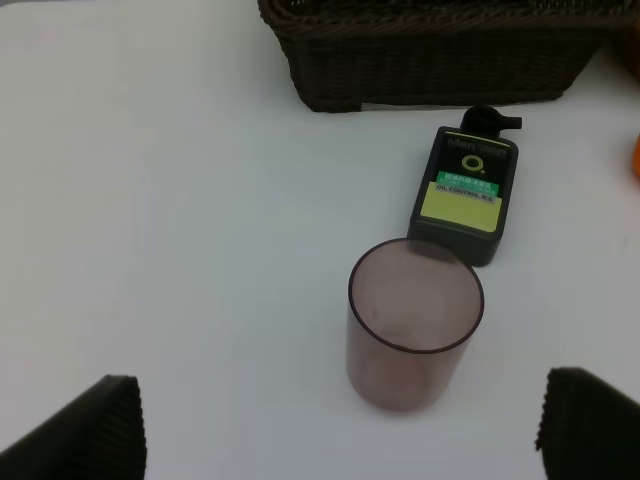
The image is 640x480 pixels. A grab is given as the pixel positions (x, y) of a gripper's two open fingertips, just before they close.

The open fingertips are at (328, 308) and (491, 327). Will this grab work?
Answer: Yes

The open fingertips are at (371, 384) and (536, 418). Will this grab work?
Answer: No

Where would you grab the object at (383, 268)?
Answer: [[329, 294], [492, 341]]

